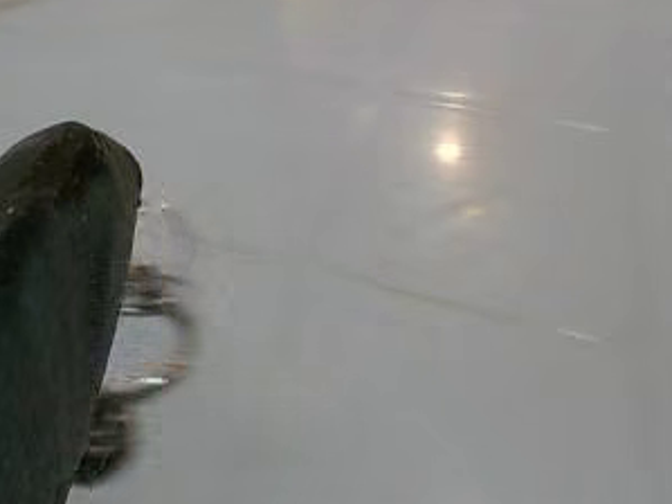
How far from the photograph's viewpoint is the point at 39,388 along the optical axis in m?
0.077

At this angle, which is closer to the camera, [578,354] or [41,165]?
[41,165]

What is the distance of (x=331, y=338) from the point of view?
266mm

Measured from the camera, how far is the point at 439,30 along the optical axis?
16.36 inches

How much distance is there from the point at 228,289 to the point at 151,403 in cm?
4.7

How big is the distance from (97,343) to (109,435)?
157 millimetres

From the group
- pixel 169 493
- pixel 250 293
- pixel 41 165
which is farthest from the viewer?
pixel 250 293

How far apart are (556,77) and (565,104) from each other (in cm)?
2.3

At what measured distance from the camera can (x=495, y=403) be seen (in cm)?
24.5

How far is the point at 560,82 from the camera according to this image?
14.73 inches

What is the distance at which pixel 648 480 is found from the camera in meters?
0.223

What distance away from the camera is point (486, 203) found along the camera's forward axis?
0.312 metres

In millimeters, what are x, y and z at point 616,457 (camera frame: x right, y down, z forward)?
(69, 50, 229)

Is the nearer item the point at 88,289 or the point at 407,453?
the point at 88,289

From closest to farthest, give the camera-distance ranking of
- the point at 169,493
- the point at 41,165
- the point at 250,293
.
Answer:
the point at 41,165 → the point at 169,493 → the point at 250,293

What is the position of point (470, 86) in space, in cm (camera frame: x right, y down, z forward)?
(5.7, -6.9, 37.4)

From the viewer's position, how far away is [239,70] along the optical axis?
0.395 meters

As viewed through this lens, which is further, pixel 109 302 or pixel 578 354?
pixel 578 354

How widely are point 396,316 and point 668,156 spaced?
0.130 metres

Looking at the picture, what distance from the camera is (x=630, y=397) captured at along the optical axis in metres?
0.244

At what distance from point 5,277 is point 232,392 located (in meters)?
0.185

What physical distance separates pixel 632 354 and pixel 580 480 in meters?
0.046

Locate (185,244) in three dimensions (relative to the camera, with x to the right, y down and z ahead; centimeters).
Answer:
(-4.9, -0.3, 30.1)
